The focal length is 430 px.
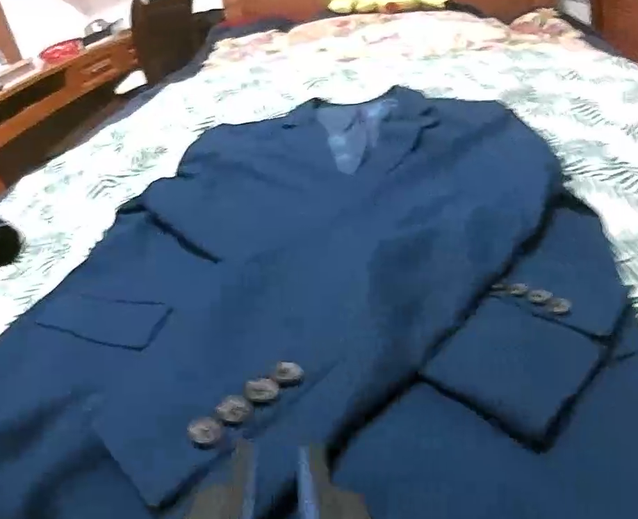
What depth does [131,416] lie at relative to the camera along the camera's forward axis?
16.8 cm

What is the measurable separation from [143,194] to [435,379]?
368mm

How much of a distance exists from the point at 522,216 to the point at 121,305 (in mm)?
315

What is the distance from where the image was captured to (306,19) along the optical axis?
5.082 ft

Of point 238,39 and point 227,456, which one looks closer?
point 227,456

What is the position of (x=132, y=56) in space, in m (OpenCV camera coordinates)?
(-0.855, -1.030, 1.781)

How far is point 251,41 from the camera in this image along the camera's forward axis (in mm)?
1514

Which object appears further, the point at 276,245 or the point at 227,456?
the point at 276,245

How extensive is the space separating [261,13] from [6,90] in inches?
43.78

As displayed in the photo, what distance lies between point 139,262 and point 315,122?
0.338m

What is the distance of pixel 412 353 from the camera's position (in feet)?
0.678

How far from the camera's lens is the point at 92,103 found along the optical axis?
1.579m

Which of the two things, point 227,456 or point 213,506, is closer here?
point 213,506

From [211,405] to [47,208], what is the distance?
58.6cm

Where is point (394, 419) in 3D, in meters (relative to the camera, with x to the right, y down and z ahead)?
(0.034, 0.067, 0.173)

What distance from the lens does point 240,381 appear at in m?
0.182

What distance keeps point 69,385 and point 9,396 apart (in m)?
0.052

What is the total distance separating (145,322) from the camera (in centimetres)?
27.5

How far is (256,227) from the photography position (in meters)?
0.359

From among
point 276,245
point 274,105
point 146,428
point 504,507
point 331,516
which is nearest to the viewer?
point 331,516

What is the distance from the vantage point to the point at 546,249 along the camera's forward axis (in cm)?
27.7

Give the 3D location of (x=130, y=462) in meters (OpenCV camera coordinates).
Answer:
(-0.076, 0.080, 0.146)

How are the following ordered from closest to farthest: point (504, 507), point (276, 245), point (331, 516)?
point (331, 516), point (504, 507), point (276, 245)
